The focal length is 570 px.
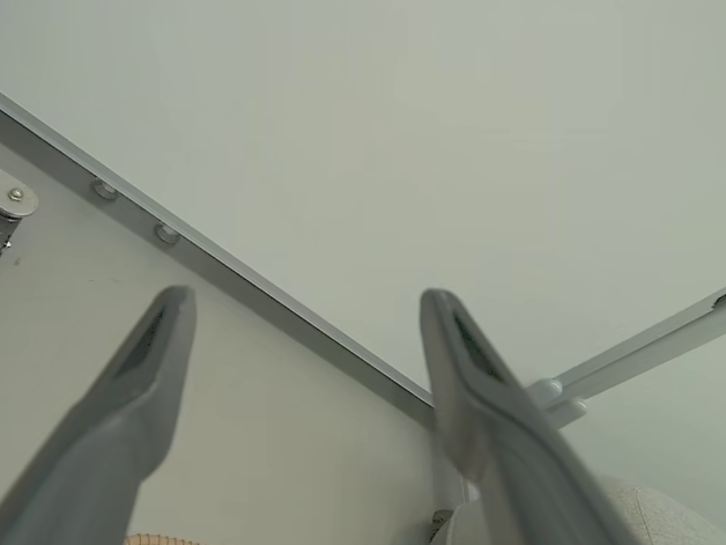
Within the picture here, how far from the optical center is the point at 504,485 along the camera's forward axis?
7.5 cm

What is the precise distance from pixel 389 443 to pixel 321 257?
33.7 centimetres

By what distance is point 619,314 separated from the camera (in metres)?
0.79

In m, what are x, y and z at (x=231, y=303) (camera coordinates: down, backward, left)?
(0.044, -0.803, 0.189)

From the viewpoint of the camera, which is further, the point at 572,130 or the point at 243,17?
the point at 572,130

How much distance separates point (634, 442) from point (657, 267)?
0.37m

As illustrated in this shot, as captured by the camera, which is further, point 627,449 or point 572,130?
point 627,449

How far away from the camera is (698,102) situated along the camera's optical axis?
0.60 m

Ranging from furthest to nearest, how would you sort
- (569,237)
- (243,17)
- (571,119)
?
(569,237) > (571,119) > (243,17)

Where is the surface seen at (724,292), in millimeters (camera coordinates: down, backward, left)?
(25, -767, -456)

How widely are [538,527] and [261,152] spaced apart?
23.87 inches

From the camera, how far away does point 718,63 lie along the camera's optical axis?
22.79 inches

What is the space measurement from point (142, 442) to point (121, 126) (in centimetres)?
61.8

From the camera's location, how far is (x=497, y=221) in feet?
2.28

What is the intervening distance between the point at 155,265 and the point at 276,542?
14.88 inches

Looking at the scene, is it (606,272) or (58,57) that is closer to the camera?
(58,57)

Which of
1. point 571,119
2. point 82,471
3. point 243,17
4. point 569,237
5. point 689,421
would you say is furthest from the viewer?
point 689,421

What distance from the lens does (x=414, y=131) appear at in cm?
62.3

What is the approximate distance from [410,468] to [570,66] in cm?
60.8

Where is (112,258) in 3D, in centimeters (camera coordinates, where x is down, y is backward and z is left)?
(-1.9, -68.5, 31.7)

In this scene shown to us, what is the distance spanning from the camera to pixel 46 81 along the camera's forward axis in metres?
0.58

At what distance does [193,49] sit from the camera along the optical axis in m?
0.56

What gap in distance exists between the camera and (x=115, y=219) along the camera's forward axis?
72.7cm
